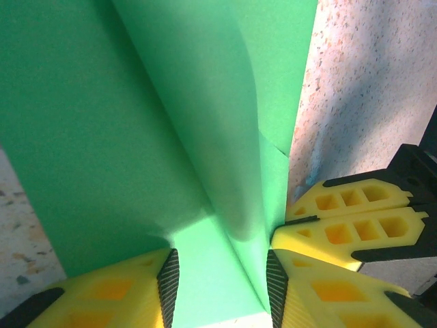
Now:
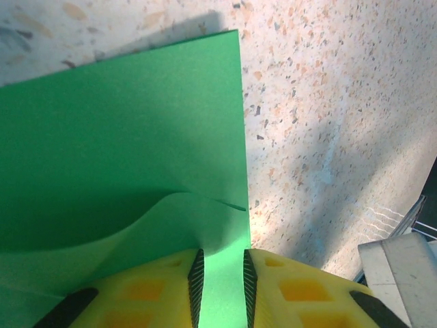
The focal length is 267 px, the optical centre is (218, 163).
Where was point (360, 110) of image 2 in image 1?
[361, 95]
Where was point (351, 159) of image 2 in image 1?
[350, 140]
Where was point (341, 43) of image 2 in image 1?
[356, 29]
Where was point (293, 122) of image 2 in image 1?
[316, 89]
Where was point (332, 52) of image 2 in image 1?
[349, 35]
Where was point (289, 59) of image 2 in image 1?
[321, 32]
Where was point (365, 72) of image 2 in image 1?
[369, 60]
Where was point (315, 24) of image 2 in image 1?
[341, 7]
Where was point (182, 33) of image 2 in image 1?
out of view
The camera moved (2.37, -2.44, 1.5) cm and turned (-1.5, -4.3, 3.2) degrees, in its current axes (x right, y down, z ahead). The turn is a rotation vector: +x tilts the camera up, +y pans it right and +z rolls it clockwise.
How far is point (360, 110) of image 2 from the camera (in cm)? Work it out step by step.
In image 1: (361, 95)
Lens distortion: small
Corrected for the turn = (361, 95) rotated by (1.5, 4.3, -3.2) degrees = (385, 75)
Shift in y = 75 - 110 = -35 px
Pixels from centre = 75 - 163 = -88 px
Depth = (focal length * move down - pixels from centre * move ahead) / shift = (267 * (-2.44) - (-88) * 1.5) / (-35) = (-651.48 - (-132)) / (-35) = -519.48 / (-35) = 14.8 cm
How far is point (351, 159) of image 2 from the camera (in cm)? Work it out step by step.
In image 1: (350, 140)
Lens distortion: small
Corrected for the turn = (350, 140) rotated by (1.5, 4.3, -3.2) degrees = (375, 124)
Shift in y = 124 - 159 = -35 px
Pixels from centre = 124 - 163 = -39 px
Depth = (focal length * move down - pixels from centre * move ahead) / shift = (267 * (-2.44) - (-39) * 1.5) / (-35) = (-651.48 - (-58.5)) / (-35) = -592.98 / (-35) = 16.9 cm
